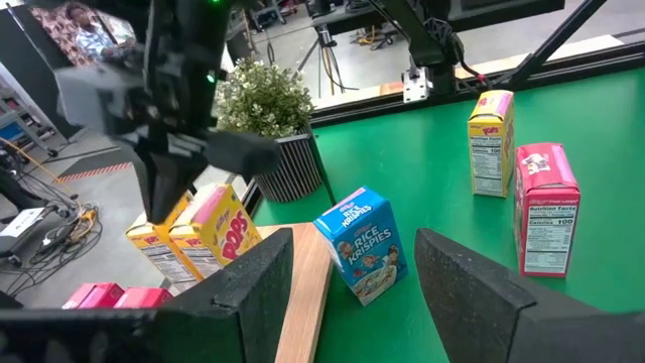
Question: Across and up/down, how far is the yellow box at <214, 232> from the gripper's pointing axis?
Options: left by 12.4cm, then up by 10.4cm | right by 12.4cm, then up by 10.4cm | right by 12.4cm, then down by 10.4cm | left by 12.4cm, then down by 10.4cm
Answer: left by 12.4cm, then down by 10.4cm

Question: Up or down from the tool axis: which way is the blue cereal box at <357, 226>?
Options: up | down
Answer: down

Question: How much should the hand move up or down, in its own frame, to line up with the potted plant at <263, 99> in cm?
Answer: up by 0.9cm

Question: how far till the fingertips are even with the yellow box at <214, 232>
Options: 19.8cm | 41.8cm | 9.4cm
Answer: 19.8cm

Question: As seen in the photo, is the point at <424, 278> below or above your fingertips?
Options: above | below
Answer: below

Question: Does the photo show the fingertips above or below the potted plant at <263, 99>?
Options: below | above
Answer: below

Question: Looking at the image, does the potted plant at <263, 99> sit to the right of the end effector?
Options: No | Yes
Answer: No

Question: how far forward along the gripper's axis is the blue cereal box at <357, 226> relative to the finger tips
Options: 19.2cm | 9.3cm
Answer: 19.2cm

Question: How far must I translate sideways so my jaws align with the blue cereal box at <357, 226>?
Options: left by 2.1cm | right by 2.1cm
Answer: right by 2.1cm

